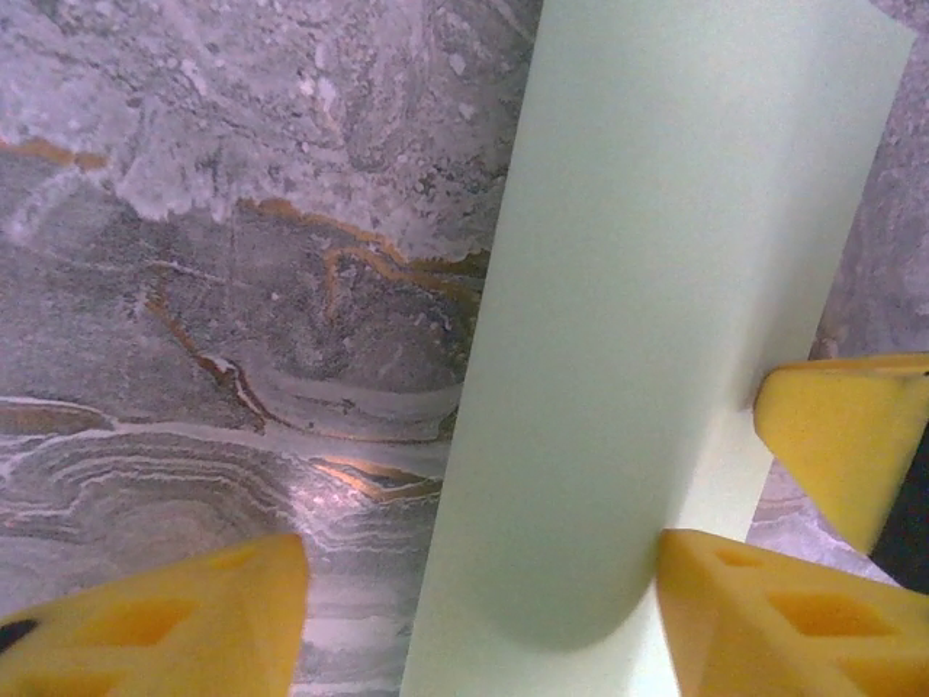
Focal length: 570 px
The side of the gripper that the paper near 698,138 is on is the right.
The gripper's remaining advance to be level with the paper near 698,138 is 2.0 cm.
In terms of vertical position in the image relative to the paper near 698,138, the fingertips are further down.
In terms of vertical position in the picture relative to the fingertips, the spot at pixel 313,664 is further down.
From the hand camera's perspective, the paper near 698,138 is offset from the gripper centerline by 6.4 cm up.
